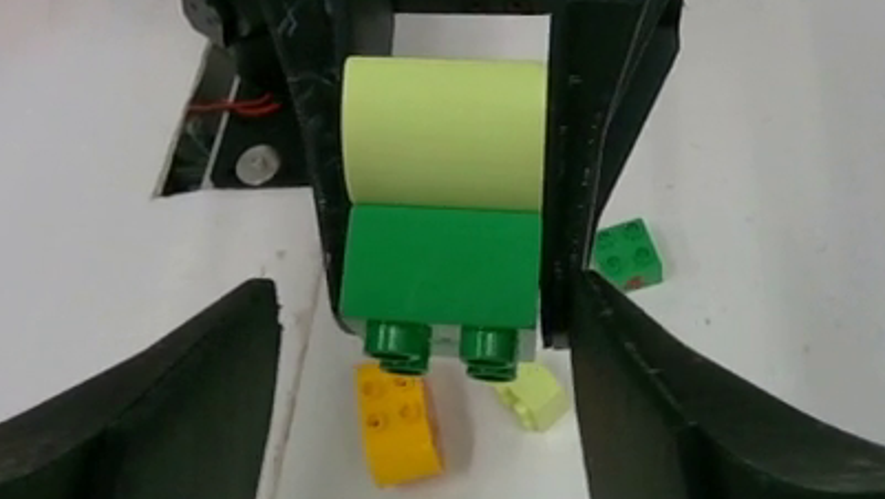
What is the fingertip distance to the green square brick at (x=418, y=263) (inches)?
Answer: 0.3 inches
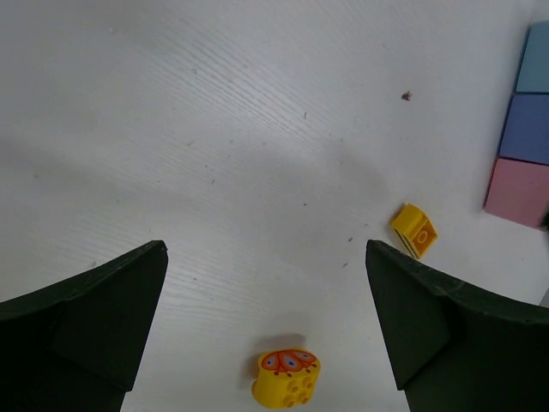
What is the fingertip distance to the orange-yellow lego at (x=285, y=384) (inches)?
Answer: 7.6 inches
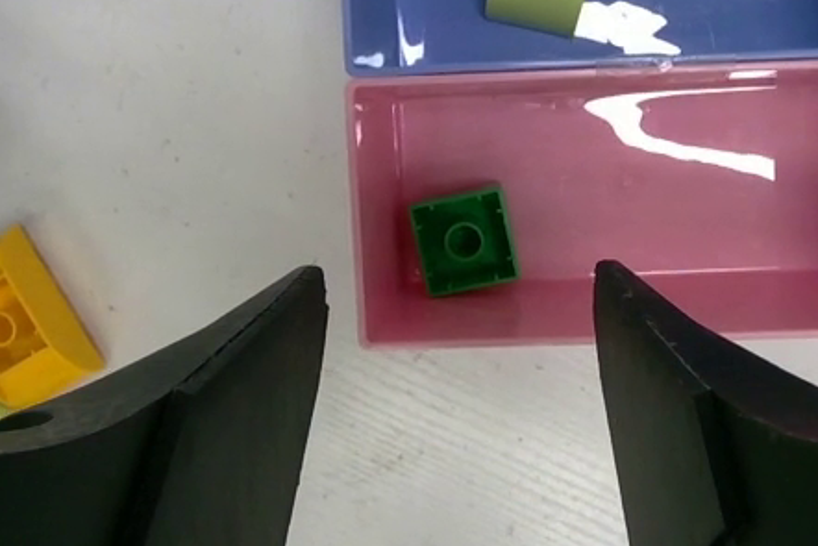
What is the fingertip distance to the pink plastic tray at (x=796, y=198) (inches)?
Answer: 6.3 inches
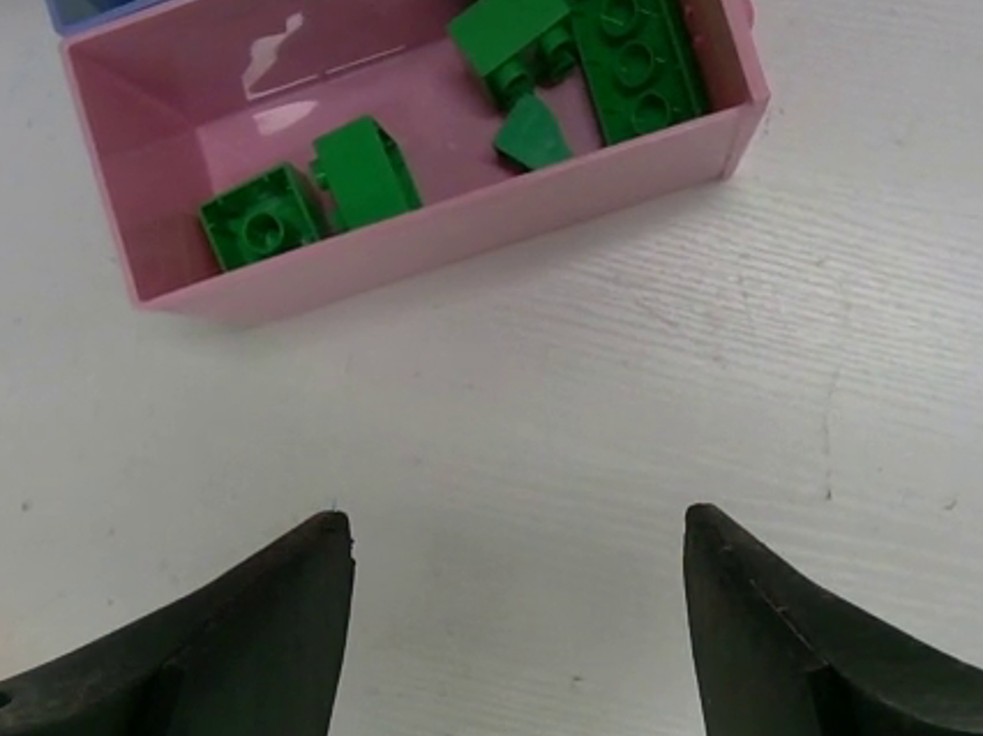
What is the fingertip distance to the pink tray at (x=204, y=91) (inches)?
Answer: 7.9 inches
